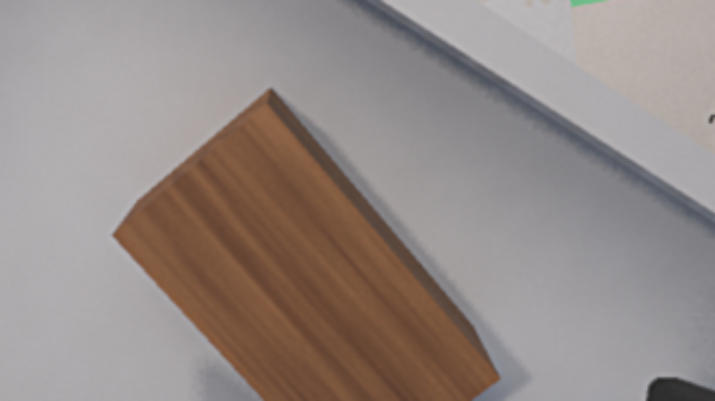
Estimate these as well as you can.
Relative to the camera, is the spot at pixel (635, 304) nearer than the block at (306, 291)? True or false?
False
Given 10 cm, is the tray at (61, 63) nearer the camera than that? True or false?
False
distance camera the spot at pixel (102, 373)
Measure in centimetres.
Roughly 19.8 cm
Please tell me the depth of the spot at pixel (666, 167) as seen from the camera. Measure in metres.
Roughly 0.149 m
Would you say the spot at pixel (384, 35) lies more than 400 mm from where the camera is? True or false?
False
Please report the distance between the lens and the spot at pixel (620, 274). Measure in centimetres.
Roughly 20.0 cm
